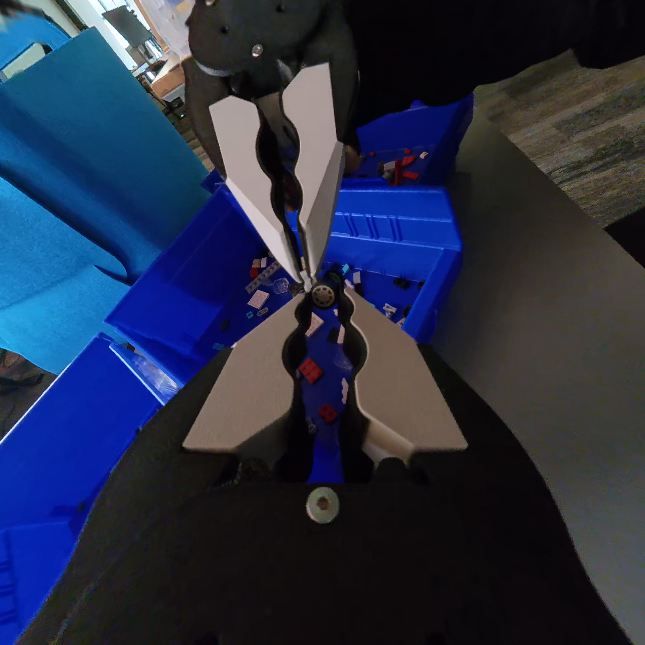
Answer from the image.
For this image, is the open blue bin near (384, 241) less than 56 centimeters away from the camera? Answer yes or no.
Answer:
yes
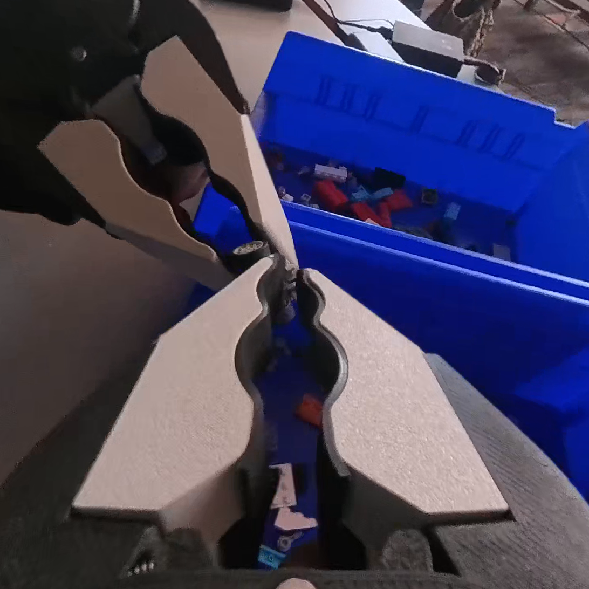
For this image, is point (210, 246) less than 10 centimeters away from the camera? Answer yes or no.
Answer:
no
